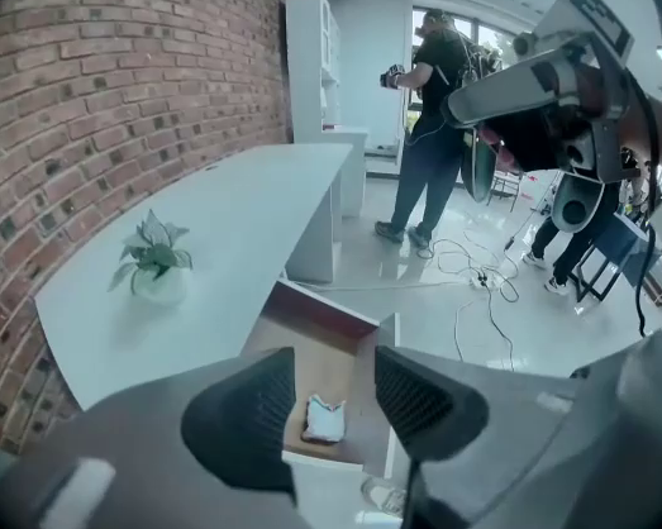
Q: depth from camera for the drawer seen at [323, 314]
A: 42.3 cm.
Q: Depth of the point at [355, 343] from the viewer?
A: 46.6 cm.
Q: Which lies at the greater depth: the point at [347, 119] or the point at [442, 244]?
A: The point at [347, 119].
Q: camera to the point at [209, 304] distance pls
A: 18.0 cm.
Q: Which sits further from the lens, the point at [366, 328] or the point at [417, 210]?
A: The point at [417, 210].
Q: Check: the point at [267, 128] nearer than 40 cm to camera?
A: No.
